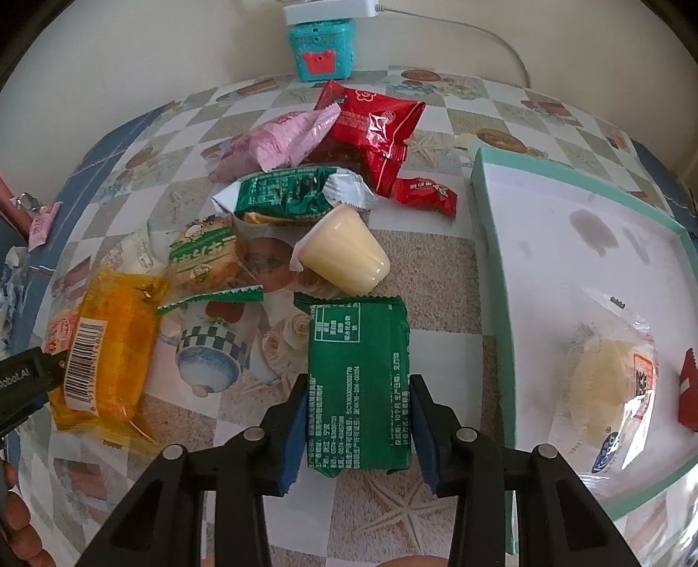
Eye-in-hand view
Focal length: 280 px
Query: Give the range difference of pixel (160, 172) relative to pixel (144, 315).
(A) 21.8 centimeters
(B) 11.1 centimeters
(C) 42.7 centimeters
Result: (B)
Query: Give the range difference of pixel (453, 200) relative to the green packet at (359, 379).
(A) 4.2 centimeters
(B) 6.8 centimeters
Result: (B)
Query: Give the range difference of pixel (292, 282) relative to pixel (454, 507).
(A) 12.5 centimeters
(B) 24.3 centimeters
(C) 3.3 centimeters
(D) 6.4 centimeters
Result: (D)
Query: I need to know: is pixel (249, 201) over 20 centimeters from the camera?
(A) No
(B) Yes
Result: (A)
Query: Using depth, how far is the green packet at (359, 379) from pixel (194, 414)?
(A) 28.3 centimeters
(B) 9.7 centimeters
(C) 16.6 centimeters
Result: (B)
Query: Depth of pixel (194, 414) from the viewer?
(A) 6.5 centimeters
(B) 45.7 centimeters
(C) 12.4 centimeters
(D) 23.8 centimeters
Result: (C)
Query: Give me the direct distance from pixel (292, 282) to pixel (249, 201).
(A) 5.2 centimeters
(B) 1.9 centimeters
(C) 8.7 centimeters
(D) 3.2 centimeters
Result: (A)
